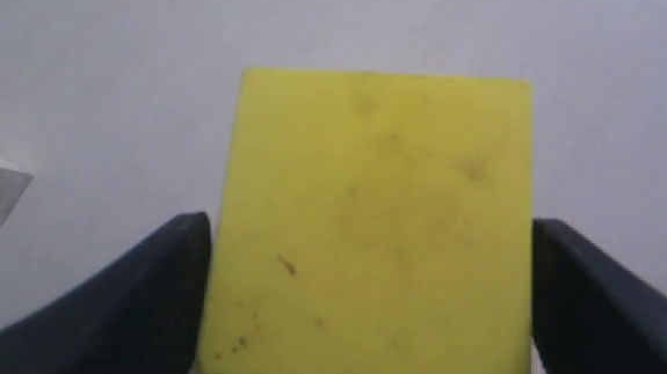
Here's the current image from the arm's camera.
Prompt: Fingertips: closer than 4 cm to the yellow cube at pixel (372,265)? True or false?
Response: True.

